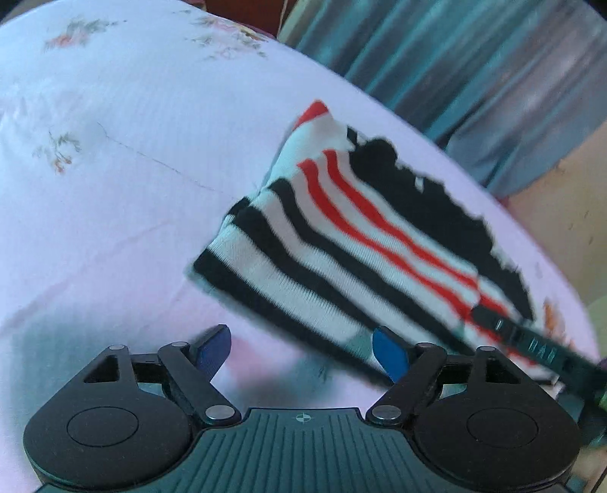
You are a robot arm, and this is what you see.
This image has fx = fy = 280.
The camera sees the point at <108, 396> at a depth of 56 mm.
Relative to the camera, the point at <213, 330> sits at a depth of 124 mm.
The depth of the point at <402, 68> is 1079 mm.
